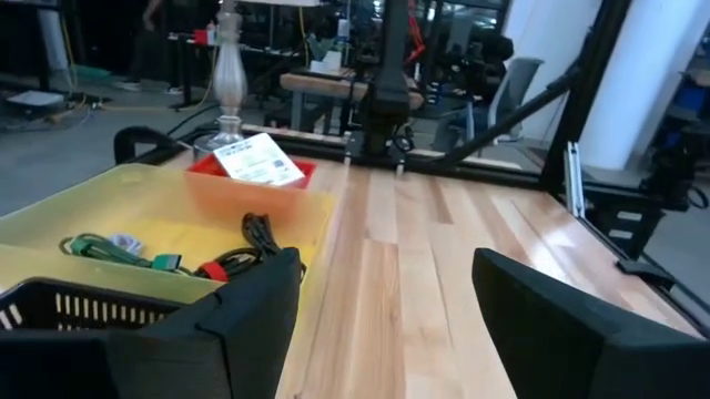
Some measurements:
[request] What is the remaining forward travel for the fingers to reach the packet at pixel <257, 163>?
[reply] It's 0.390 metres.
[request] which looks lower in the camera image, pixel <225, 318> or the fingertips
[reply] Pixel <225, 318> is lower in the camera image.
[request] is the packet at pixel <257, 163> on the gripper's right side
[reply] No.
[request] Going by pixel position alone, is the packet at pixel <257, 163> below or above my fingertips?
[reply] In the 2D image, the packet at pixel <257, 163> is above the fingertips.
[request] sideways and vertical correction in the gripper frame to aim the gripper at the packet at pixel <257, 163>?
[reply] You'd move 0.149 metres to the left and 0.064 metres down.
